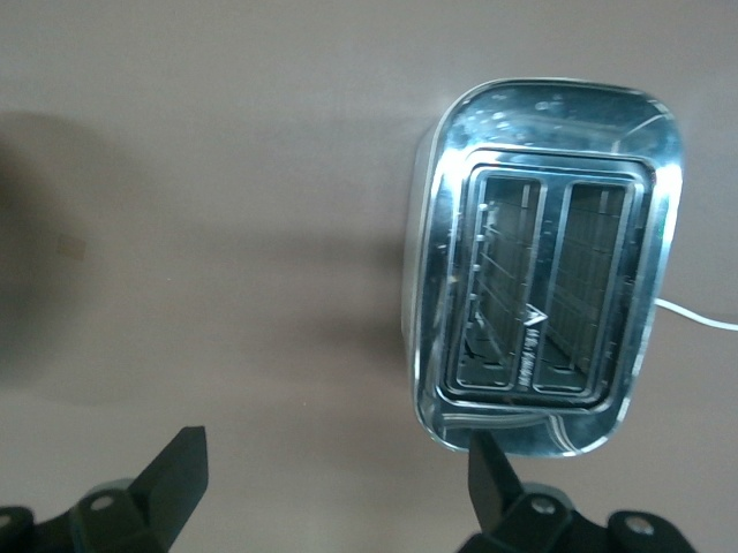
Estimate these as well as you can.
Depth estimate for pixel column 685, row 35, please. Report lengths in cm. 41.2
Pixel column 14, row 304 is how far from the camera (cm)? 48.5
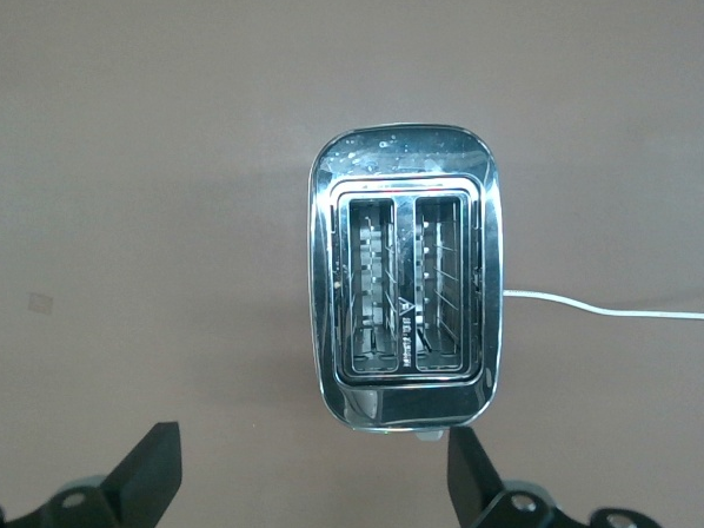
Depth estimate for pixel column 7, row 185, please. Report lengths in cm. 54.2
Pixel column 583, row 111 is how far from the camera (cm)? 52.4
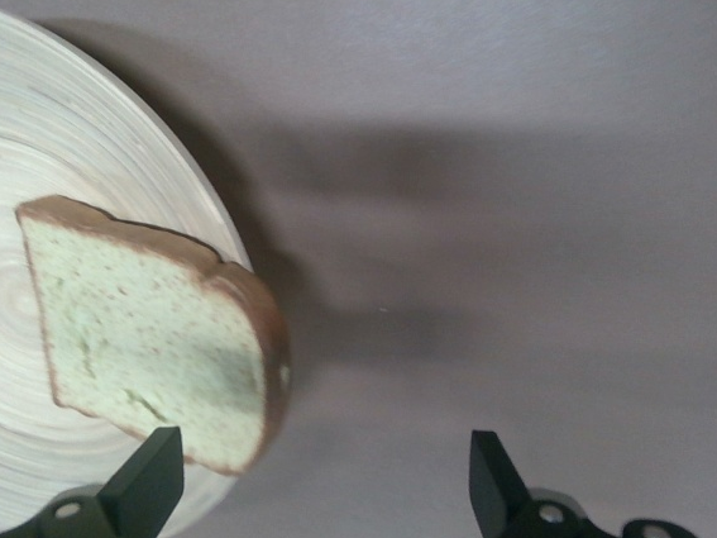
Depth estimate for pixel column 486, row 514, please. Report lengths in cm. 12.9
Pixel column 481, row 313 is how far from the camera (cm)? 24.3
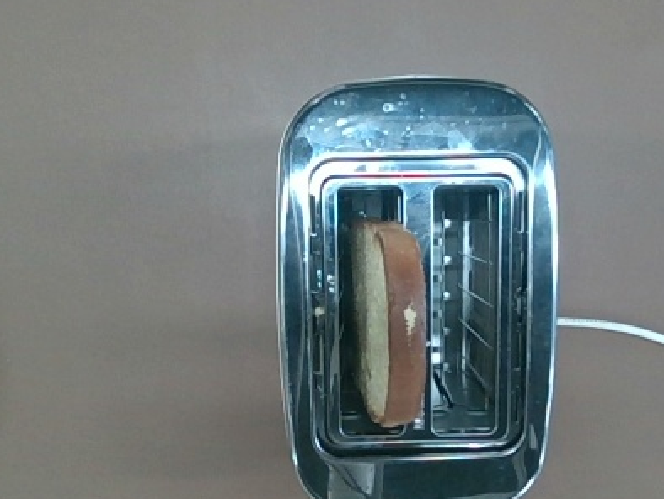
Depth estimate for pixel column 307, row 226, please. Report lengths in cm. 35.4
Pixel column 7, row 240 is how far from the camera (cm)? 54.6
